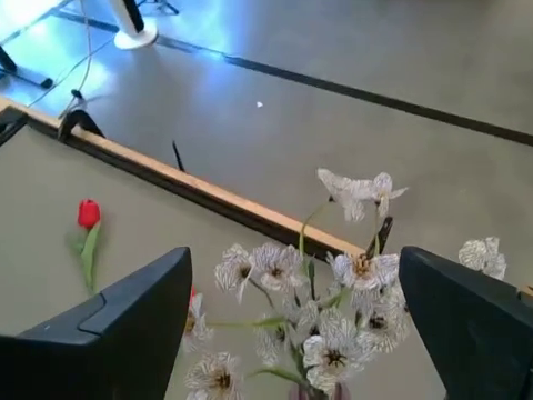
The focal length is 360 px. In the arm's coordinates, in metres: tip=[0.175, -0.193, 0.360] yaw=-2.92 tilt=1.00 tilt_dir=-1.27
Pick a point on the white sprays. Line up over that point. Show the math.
White sprays: pixel (335, 323)
Going straight down, the gripper lands at: (310, 338)
Error right in the picture ≈ 0.013 m
Error up in the picture ≈ 0.006 m
Picture right, in the arm's axes = (cos(yaw), sin(yaw)) = (cos(-2.92), sin(-2.92)) = (-0.976, -0.220)
Picture up, in the arm's axes = (-sin(yaw), cos(yaw)) = (0.220, -0.976)
Move = error right · picture right + error up · picture up = 0.013 · (-0.976, -0.220) + 0.006 · (0.220, -0.976) = (-0.011, -0.009) m
Goal = tip + move = (0.175, -0.193) + (-0.011, -0.009) = (0.164, -0.202) m
Distance to move = √((-0.011)² + (-0.009)²) = 0.014 m
Lined up before moving (within 0.02 m)? 0.014 < 0.02, so yes
